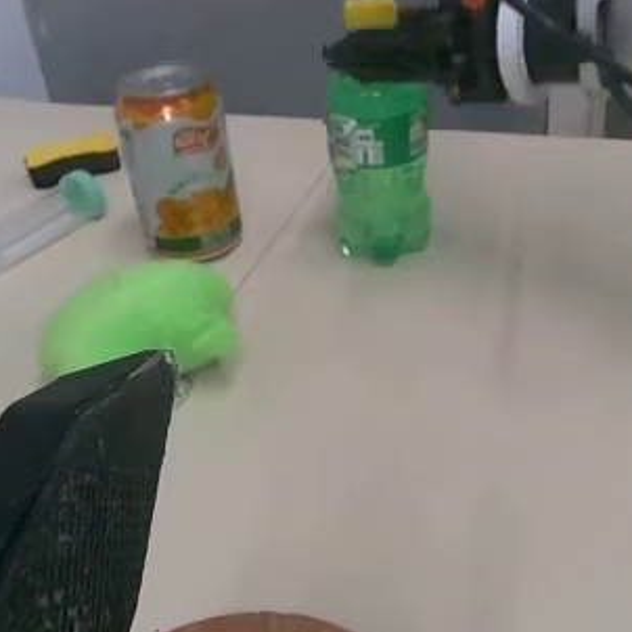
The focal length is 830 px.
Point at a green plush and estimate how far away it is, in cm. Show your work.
Position in the image: (153, 306)
Edges: (46, 325), (228, 311)
Size in the image = √((228 − 46)² + (325 − 311)²) = 183 px
Actual size ≈ 9.1 cm
Depth = focal length × actual size ÷ size in the image = 830 × 9.1 ÷ 183 = 41.3 cm
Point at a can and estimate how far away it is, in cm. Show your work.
Position in the image: (168, 114)
Edges: (128, 170), (229, 154)
Size in the image = √((229 − 128)² + (170 − 154)²) = 102 px
Actual size ≈ 6.2 cm
Depth = focal length × actual size ÷ size in the image = 830 × 6.2 ÷ 102 = 50.5 cm
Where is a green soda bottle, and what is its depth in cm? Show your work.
Position in the image: (377, 118)
Edges: (334, 170), (424, 168)
Size in the image = √((424 − 334)² + (170 − 168)²) = 90 px
Actual size ≈ 5.2 cm
Depth = focal length × actual size ÷ size in the image = 830 × 5.2 ÷ 90 = 48.0 cm
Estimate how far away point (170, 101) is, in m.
0.477
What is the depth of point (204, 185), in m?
0.508
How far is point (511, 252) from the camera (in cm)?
51.9
